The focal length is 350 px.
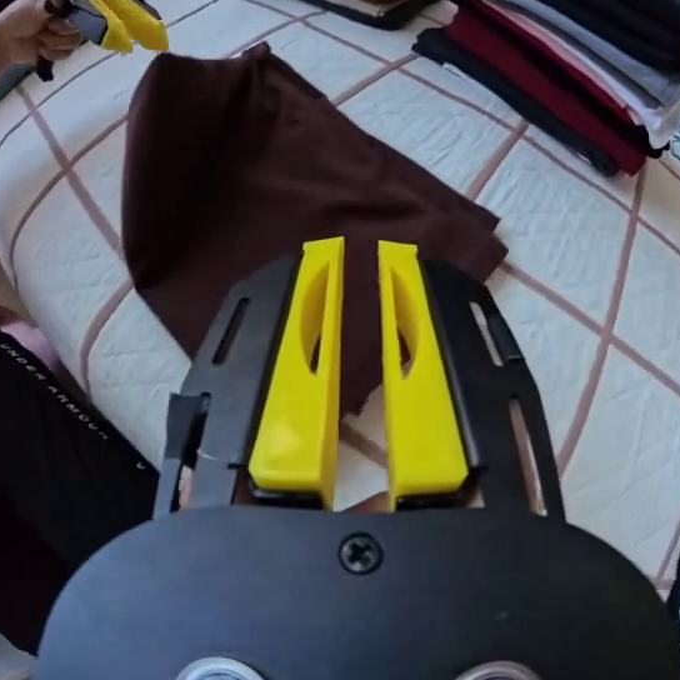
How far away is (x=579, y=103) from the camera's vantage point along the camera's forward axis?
0.362 metres

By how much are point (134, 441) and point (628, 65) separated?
718mm

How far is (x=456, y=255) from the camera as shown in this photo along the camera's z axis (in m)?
0.351

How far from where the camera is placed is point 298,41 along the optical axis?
0.471 metres

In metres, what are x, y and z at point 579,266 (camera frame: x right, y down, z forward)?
(0.299, -0.084, 0.372)

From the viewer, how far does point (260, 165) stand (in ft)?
1.158

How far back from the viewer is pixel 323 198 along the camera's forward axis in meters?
0.340

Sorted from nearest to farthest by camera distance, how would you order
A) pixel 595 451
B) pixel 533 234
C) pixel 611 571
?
pixel 611 571
pixel 595 451
pixel 533 234

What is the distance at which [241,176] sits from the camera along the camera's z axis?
0.349 meters

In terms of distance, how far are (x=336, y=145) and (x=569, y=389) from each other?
0.374 metres

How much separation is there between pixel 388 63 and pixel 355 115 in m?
0.164

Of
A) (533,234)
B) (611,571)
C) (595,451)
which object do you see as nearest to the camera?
(611,571)

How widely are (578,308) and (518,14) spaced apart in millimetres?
418

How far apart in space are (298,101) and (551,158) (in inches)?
15.01

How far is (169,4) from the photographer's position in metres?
0.518

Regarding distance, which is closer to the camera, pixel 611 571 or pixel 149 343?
pixel 611 571

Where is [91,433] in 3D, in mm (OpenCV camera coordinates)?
(-305, 122, 372)

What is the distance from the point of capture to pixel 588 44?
267 millimetres

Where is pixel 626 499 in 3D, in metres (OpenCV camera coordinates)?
(0.314, 0.191, 0.296)

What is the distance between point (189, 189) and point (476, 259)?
31.0cm

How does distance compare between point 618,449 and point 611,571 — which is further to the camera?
point 618,449

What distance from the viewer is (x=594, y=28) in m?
0.243

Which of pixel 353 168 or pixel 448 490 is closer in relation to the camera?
pixel 448 490
